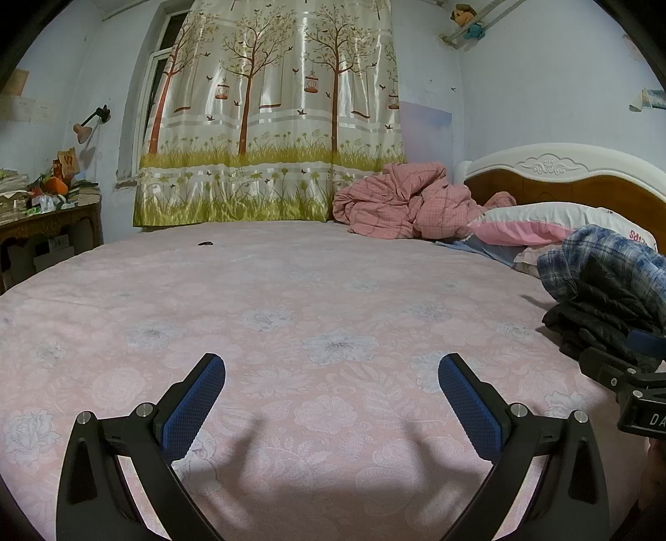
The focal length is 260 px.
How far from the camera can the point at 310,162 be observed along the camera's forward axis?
49.13 inches

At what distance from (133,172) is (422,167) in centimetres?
179.7

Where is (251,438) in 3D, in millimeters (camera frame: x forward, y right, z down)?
(148, -57, 111)

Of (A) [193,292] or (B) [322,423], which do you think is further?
(A) [193,292]

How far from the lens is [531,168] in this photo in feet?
2.900

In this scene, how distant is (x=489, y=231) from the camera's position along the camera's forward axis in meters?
0.738

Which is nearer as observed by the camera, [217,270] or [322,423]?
[322,423]

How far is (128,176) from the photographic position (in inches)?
47.32

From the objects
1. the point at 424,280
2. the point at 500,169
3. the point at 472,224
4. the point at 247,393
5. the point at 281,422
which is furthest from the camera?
the point at 500,169

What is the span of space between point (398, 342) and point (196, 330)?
25.0cm

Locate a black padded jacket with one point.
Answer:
[592, 316]

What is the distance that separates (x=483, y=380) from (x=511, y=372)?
0.043 m

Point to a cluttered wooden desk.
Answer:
(45, 212)

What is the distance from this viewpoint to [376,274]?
1.844 ft

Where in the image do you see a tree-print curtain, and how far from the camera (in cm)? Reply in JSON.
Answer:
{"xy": [271, 124], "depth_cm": 118.2}

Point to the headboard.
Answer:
[583,174]

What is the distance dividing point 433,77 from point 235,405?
202.7 cm

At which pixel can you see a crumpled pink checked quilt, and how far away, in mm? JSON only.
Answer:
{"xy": [407, 199], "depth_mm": 1077}

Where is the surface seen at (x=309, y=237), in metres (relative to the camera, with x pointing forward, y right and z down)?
(0.942, -0.086, -0.158)

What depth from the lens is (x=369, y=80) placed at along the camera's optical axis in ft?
3.954

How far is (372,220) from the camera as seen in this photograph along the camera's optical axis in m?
1.145

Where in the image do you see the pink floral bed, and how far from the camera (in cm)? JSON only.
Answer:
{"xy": [291, 300], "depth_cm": 40.5}

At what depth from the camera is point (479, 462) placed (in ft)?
0.392
